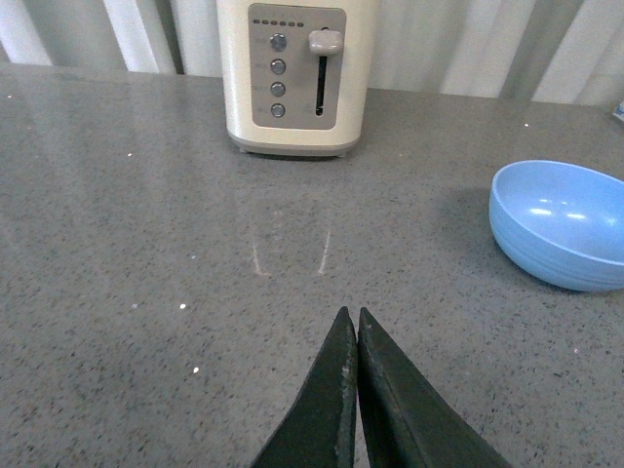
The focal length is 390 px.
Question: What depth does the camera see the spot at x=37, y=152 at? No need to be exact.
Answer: 44 centimeters

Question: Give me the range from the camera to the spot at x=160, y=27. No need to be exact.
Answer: 61 centimeters

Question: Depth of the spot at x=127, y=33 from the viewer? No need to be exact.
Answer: 60 centimeters

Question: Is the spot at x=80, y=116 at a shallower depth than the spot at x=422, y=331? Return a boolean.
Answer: false

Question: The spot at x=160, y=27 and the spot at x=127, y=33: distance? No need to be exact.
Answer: 5 centimeters

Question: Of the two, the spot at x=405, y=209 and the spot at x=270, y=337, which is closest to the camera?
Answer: the spot at x=270, y=337

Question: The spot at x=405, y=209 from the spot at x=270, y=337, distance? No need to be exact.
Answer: 21 centimeters

